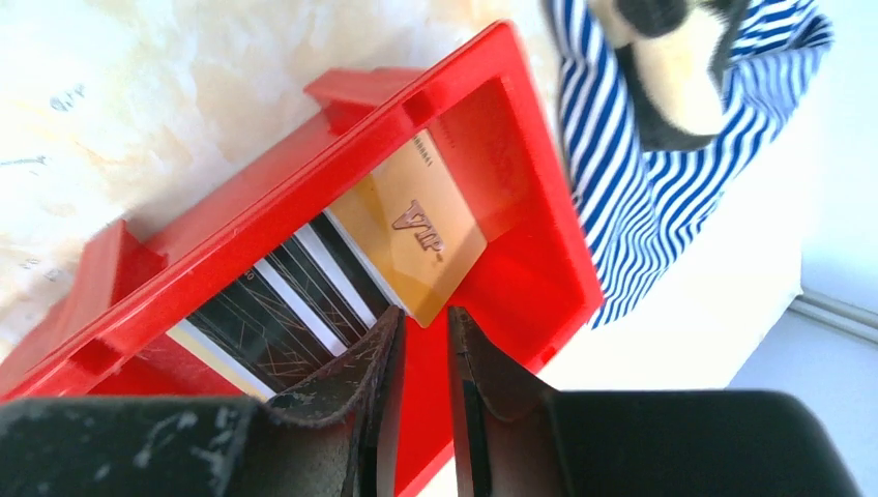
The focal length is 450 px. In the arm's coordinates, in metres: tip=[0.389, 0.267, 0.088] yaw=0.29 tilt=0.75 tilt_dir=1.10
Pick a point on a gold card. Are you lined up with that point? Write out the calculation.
Gold card: pixel (404, 220)
Where the gripper would land, going straight down: (365, 265)
Gap right in the picture ≈ 0.018 m
Gap up in the picture ≈ 0.017 m
Picture right, in the arm's axes = (cos(yaw), sin(yaw)) = (cos(0.29), sin(0.29)) = (0.958, 0.286)
Picture up, in the arm's axes = (-sin(yaw), cos(yaw)) = (-0.286, 0.958)
Move = gap right * picture right + gap up * picture up = 0.018 * (0.958, 0.286) + 0.017 * (-0.286, 0.958) = (0.012, 0.021) m
New position = tip + move = (0.389, 0.267) + (0.012, 0.021) = (0.401, 0.288) m
Length of the move = sqrt(0.012^2 + 0.021^2) = 0.024 m
Lined up (within 0.02 m)? 0.024 >= 0.02, so no
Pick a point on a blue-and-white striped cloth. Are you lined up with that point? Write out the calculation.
Blue-and-white striped cloth: pixel (647, 194)
Where the gripper would land, going straight down: (365, 265)
Gap right in the picture ≈ 0.162 m
Gap up in the picture ≈ 0.015 m
Picture right, in the arm's axes = (cos(yaw), sin(yaw)) = (cos(0.29), sin(0.29)) = (0.958, 0.286)
Picture up, in the arm's axes = (-sin(yaw), cos(yaw)) = (-0.286, 0.958)
Move = gap right * picture right + gap up * picture up = 0.162 * (0.958, 0.286) + 0.015 * (-0.286, 0.958) = (0.151, 0.061) m
New position = tip + move = (0.389, 0.267) + (0.151, 0.061) = (0.540, 0.328) m
Length of the move = sqrt(0.151^2 + 0.061^2) = 0.163 m
Lined up (within 0.02 m)? 0.163 >= 0.02, so no
